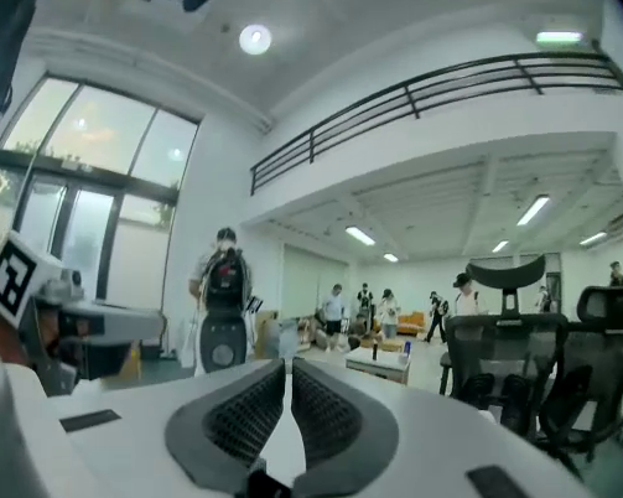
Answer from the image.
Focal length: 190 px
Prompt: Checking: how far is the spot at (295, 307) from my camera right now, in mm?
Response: approx. 4727 mm

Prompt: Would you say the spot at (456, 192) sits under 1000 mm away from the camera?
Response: no

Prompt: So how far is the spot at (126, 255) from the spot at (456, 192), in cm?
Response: approx. 511.9 cm

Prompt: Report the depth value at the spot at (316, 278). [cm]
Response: approx. 549.7 cm

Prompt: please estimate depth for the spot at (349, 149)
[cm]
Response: approx. 215.7 cm

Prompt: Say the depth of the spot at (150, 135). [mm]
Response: approx. 2294 mm

